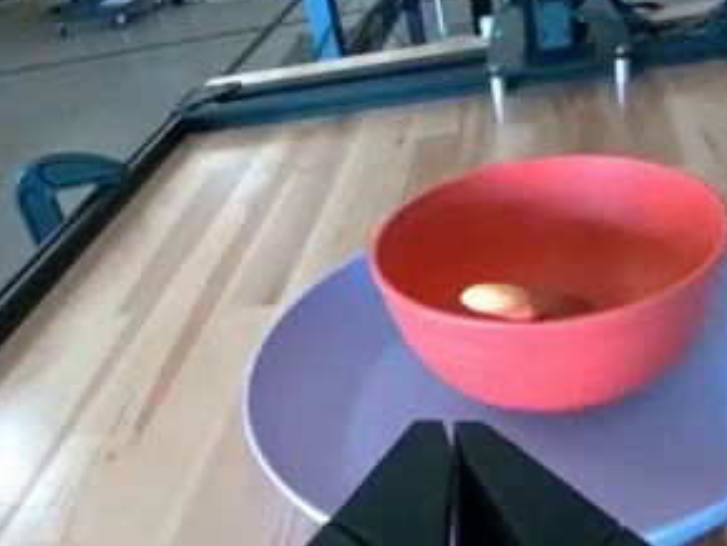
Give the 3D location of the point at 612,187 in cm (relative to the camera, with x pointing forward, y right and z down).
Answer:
(39.5, 12.1, -4.1)

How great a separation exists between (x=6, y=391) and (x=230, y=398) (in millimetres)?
152

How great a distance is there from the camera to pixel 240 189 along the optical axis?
680 millimetres

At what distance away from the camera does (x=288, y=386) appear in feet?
1.267

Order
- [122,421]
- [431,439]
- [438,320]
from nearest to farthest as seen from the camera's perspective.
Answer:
[431,439] < [438,320] < [122,421]

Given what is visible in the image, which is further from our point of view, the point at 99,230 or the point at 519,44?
the point at 519,44

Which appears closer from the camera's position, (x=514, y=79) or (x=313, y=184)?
(x=313, y=184)

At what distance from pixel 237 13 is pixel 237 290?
461.2 cm

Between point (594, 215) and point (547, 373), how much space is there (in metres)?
0.133

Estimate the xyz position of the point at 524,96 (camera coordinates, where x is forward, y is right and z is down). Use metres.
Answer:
(0.720, 0.142, -0.153)

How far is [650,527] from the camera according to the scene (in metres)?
0.295

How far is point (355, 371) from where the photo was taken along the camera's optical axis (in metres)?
0.412

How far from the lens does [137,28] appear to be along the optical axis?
5.148 meters

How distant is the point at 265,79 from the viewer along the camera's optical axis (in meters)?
0.901

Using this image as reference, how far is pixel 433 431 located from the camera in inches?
4.00

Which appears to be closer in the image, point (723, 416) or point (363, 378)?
point (723, 416)

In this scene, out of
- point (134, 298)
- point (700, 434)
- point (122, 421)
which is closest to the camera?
point (700, 434)

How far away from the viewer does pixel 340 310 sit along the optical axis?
0.435 meters

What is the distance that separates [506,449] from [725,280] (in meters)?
0.322

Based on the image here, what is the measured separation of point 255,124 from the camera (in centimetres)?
81.5

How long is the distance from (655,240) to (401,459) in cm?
31.9

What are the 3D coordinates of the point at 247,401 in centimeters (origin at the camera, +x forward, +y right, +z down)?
(36.1, -5.1, 5.7)

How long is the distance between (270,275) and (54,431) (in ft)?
0.549
